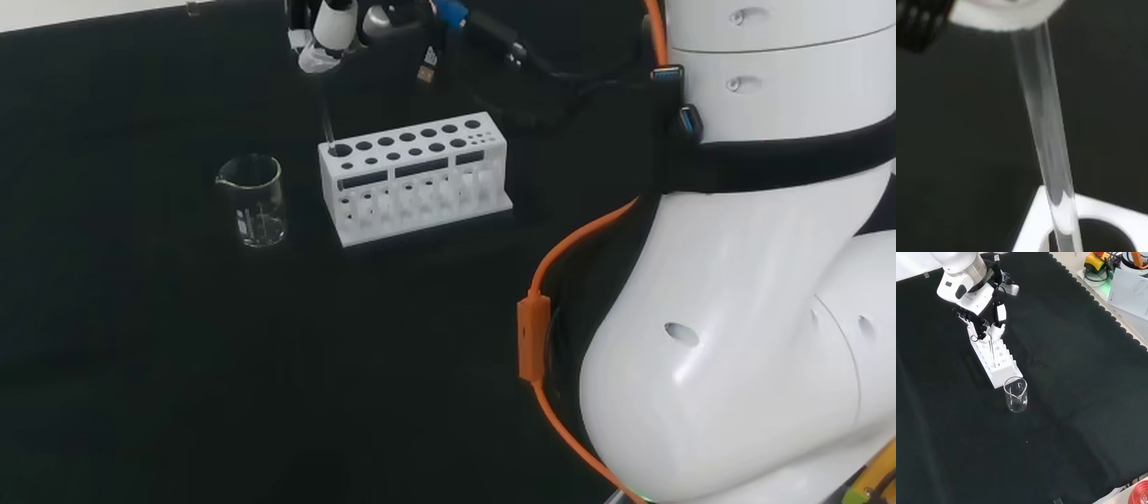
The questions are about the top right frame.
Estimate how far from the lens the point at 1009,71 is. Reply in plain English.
Along the camera's viewing axis, the point at 1009,71 is 38.3 cm out.
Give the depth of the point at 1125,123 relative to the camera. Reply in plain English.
In this image, the depth of the point at 1125,123 is roughly 36.0 cm.
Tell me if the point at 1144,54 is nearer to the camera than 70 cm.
Yes.
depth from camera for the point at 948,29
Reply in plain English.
In this image, the depth of the point at 948,29 is roughly 40.2 cm.
